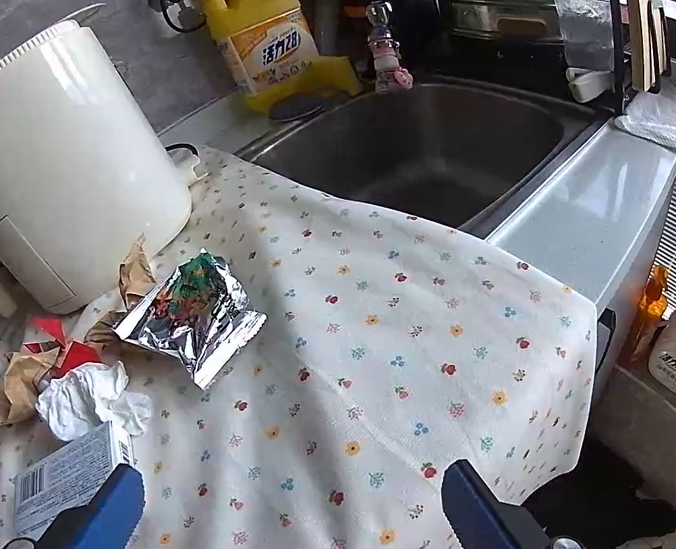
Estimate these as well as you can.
<question>Report the depth value at the spot at (74, 436). I need it in cm.</question>
<answer>23.1 centimeters.</answer>
<question>Measure how far the spot at (569, 417) and the spot at (527, 330) are from each other. I need it in cm.</question>
<answer>9.2 centimeters.</answer>
<question>How far into the scene is the spot at (569, 417), counting from the camera (cm)?</question>
<answer>24.7 centimeters.</answer>
